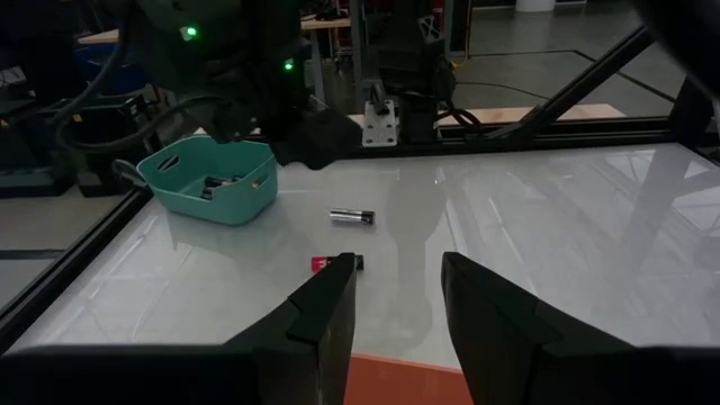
[request] Lateral offset, tool tip to the battery near <341, 214>?
[reply] Left: 35 millimeters.
[request] How far is the battery near <341, 214> in front of your fingers, counting only the gripper's forward direction?
[reply] About 281 millimeters.
